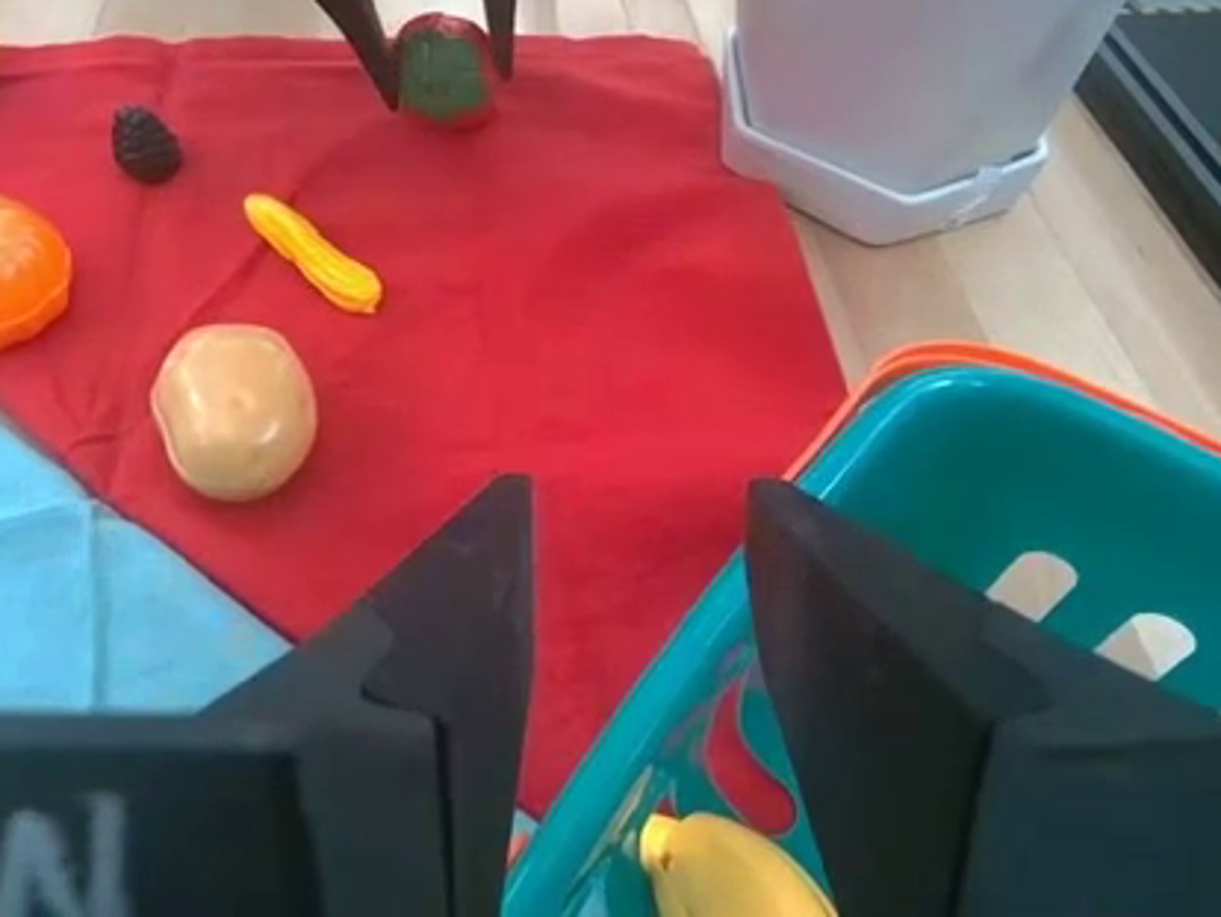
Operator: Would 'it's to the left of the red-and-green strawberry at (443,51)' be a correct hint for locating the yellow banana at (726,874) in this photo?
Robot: no
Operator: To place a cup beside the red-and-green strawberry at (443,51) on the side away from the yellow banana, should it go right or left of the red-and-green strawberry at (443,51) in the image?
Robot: left
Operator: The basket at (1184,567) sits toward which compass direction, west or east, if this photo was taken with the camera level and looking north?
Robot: east
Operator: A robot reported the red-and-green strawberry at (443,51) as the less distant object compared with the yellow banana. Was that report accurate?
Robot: no
